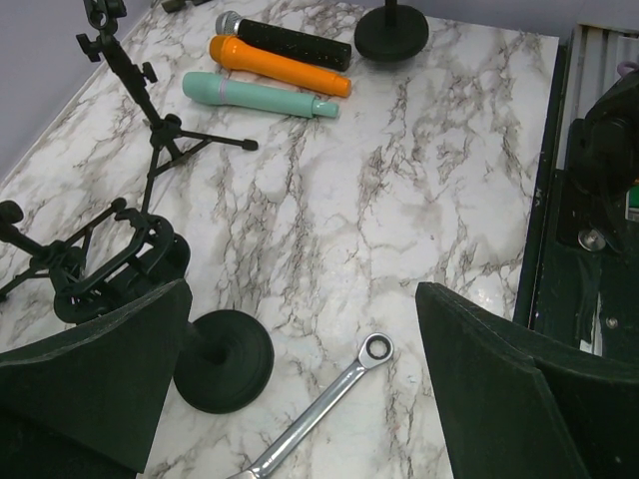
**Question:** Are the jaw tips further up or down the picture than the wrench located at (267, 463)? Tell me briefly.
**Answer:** The jaw tips are further up in the picture.

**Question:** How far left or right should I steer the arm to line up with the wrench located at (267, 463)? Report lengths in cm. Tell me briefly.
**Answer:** Should be 4.7 centimetres to the left.

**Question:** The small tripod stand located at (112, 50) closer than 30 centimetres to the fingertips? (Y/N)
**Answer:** N.

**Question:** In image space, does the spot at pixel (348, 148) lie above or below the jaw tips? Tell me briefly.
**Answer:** In the picture, the spot at pixel (348, 148) is above the jaw tips.

